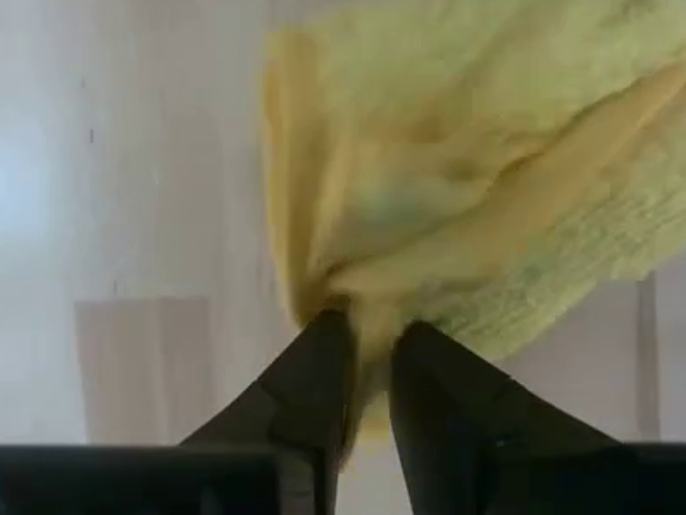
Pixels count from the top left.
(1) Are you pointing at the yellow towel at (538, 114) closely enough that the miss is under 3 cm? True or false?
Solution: false
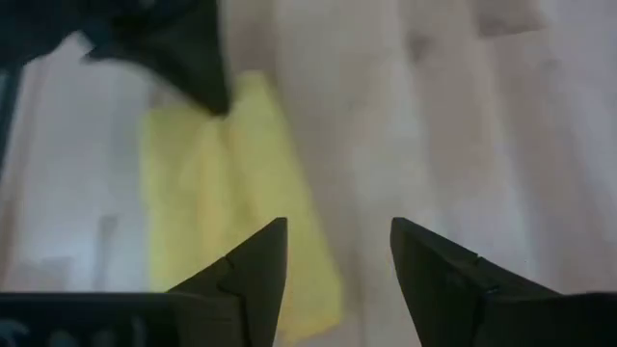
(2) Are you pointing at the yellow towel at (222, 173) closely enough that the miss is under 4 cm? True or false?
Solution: false
